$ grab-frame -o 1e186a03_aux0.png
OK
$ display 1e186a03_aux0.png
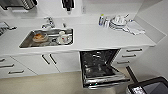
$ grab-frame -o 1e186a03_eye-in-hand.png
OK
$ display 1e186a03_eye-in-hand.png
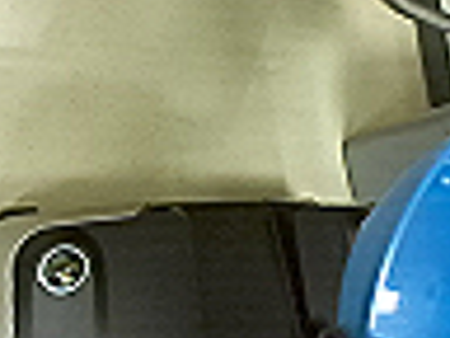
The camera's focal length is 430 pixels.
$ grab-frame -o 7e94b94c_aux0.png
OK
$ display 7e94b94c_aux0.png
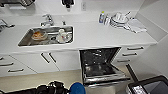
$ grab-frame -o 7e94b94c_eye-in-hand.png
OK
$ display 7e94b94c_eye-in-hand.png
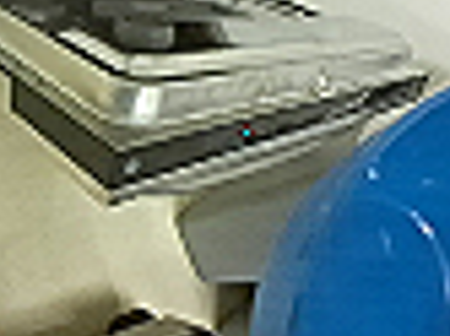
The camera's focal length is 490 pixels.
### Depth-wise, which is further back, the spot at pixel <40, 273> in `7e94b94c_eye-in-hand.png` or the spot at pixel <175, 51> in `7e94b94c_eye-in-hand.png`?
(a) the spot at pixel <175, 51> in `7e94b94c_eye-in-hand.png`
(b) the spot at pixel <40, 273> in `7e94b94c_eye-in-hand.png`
(b) the spot at pixel <40, 273> in `7e94b94c_eye-in-hand.png`

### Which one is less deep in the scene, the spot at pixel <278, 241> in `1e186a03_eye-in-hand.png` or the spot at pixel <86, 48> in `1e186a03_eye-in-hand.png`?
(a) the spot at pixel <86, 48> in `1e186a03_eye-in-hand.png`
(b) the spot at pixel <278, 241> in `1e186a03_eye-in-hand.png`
(b) the spot at pixel <278, 241> in `1e186a03_eye-in-hand.png`

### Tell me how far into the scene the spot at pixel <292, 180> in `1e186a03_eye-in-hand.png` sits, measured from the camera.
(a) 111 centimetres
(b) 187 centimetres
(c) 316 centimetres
(a) 111 centimetres

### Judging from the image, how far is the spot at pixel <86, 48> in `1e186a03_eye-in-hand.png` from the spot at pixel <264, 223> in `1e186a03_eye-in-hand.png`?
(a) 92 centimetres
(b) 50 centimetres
(b) 50 centimetres

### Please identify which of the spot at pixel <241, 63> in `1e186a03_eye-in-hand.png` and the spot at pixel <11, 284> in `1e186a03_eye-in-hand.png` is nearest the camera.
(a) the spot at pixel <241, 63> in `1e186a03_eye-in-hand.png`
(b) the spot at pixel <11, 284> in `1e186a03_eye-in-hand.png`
(b) the spot at pixel <11, 284> in `1e186a03_eye-in-hand.png`

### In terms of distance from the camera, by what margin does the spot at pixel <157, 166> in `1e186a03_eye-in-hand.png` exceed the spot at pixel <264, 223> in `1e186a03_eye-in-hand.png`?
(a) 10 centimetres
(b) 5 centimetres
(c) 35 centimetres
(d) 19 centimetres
(d) 19 centimetres

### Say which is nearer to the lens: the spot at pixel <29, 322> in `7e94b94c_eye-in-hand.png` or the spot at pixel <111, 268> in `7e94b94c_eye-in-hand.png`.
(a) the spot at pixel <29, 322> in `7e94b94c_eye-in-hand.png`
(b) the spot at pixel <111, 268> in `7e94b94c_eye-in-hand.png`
(a) the spot at pixel <29, 322> in `7e94b94c_eye-in-hand.png`

